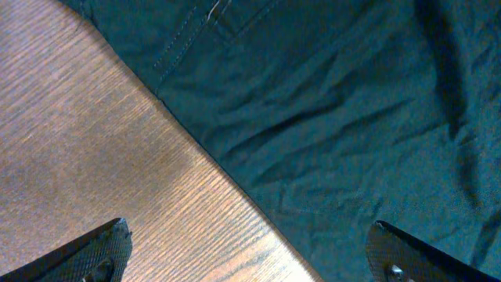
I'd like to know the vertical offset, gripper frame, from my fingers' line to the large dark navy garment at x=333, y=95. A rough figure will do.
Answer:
2 cm up
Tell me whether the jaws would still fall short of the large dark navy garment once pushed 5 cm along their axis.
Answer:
Yes
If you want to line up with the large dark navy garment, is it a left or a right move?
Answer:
Right
